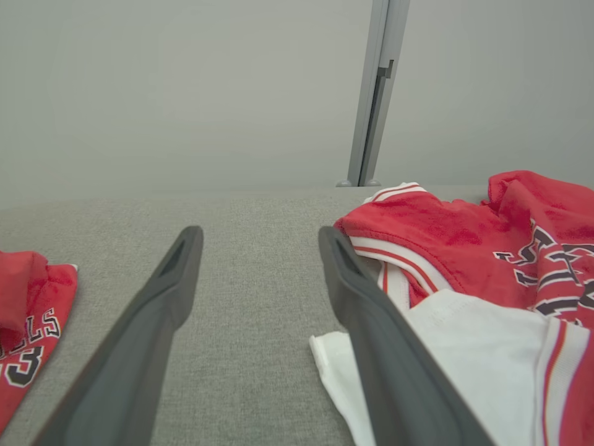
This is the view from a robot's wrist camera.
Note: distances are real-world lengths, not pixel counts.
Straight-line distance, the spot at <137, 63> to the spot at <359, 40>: 43.5 cm.
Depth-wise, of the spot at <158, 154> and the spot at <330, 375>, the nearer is the spot at <330, 375>.
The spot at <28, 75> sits 53.7 cm from the camera.
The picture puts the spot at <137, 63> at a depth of 55.5 cm.
